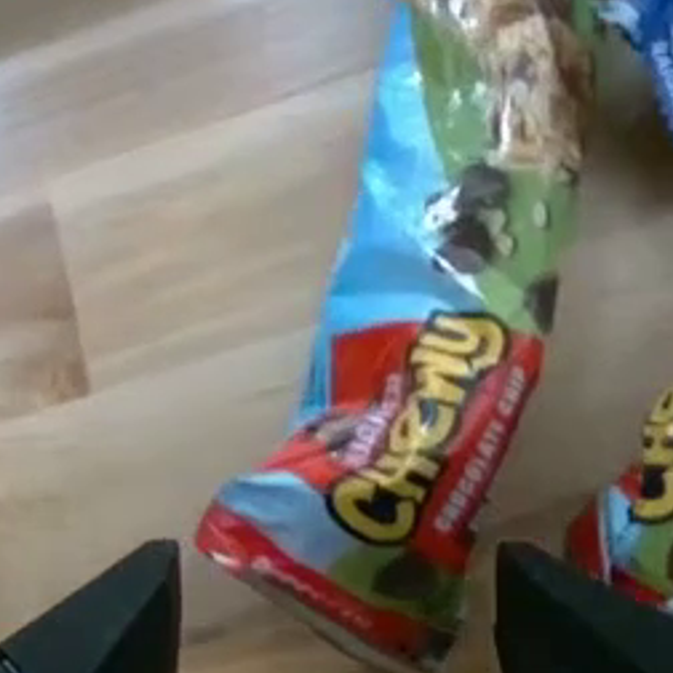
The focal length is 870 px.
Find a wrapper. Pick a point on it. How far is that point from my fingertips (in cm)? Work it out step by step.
Where the fingertips would meet: pixel (339, 578), depth ≈ 11.0 cm
Wrapper: pixel (337, 527), depth ≈ 9.9 cm
Forward = object depth − fingertip depth = 9.9 − 11.0 = -1.1 cm
Right of the fingertips ≈ -0.1 cm
Down from the fingertips ≈ -0.8 cm
Straight-line distance = √(forward² + right² + down²) = √((-1.1)² + (-0.1)² + (-0.8)²) = 1.4 cm
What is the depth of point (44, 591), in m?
0.13
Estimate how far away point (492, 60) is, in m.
0.12
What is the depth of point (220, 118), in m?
0.15
